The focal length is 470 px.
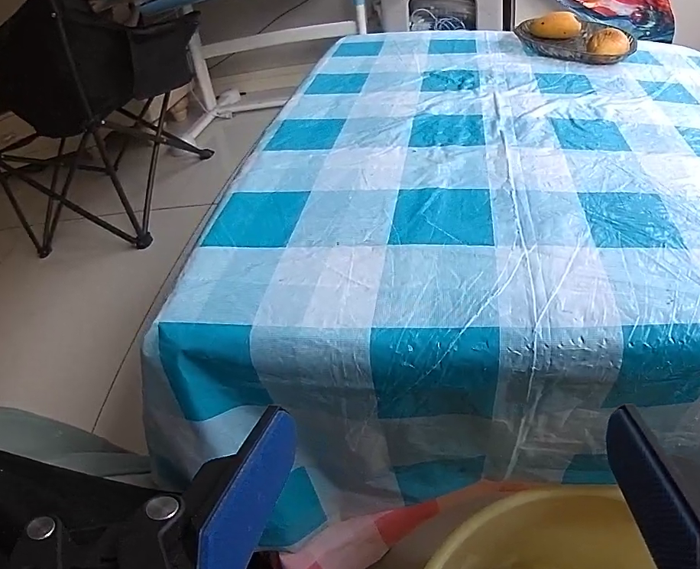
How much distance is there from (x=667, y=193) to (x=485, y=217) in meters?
0.122

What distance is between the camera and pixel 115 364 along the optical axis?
0.815 m

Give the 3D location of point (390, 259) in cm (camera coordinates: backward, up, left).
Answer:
(-23.1, 1.2, -2.0)

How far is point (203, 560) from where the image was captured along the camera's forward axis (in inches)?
2.71

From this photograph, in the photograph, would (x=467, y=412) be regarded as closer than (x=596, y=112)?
Yes

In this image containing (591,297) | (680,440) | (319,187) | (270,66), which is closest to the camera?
(591,297)

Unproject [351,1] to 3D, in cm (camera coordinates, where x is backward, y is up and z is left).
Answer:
(-135.3, 92.3, 3.6)

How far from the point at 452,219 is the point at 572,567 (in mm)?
373

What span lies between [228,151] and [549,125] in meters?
1.185

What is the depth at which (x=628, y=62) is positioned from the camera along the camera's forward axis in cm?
41.6

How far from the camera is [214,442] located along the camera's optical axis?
0.238 metres

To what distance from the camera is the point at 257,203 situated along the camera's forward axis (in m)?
0.291

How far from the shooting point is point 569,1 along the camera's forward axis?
101.0 centimetres

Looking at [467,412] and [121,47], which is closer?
[467,412]

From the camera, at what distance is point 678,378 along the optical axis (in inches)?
6.83

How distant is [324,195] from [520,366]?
0.160 metres

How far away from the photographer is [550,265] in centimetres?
21.1
